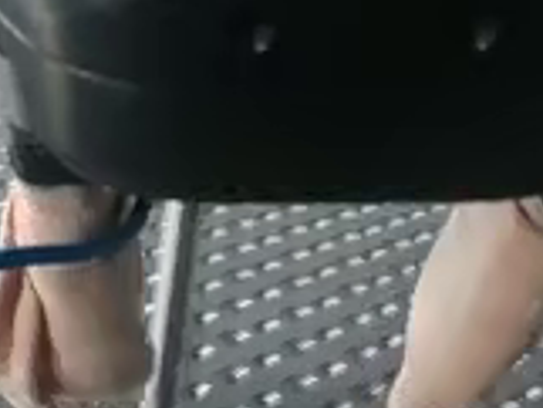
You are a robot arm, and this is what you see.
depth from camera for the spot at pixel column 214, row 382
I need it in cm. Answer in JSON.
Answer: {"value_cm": 29.1}
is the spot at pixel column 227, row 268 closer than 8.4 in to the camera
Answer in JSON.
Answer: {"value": false}
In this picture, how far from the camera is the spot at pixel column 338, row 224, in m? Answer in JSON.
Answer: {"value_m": 0.401}
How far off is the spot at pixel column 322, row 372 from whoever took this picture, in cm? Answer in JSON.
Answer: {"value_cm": 30.5}
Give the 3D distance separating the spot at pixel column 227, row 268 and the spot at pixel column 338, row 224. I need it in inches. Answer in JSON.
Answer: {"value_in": 2.5}
